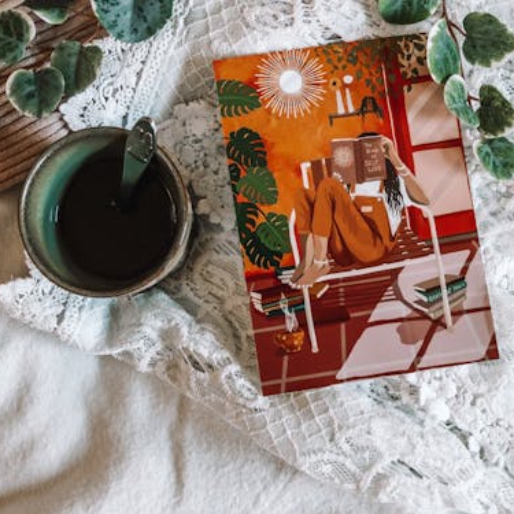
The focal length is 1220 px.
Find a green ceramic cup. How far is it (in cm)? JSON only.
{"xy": [51, 196], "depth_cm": 52.7}
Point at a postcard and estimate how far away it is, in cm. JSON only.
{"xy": [351, 213], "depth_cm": 54.7}
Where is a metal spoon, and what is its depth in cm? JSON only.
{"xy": [136, 158], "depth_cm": 50.8}
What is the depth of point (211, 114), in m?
0.551
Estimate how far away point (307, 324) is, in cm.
54.7
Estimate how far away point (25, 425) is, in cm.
56.7
